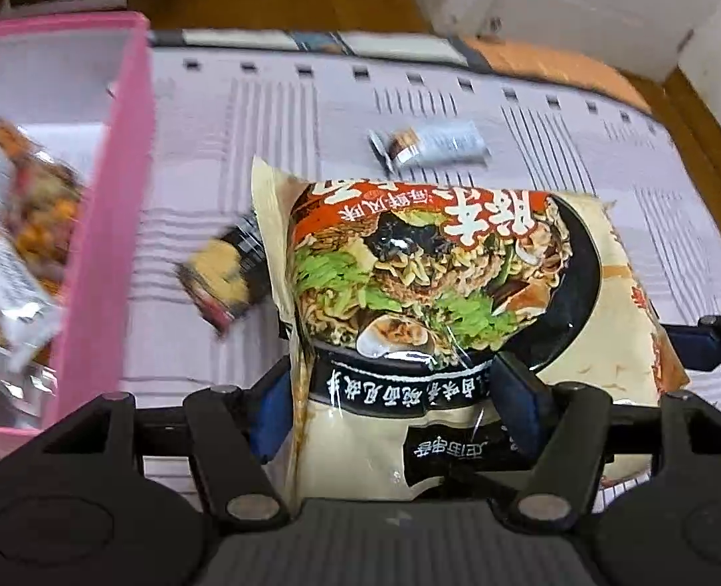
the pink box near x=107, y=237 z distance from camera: 24.7 centimetres
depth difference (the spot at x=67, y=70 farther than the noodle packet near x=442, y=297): 17.2 centimetres
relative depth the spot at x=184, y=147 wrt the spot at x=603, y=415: 29.1 centimetres
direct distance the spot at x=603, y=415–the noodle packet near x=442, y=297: 6.6 centimetres
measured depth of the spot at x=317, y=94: 43.1 centimetres
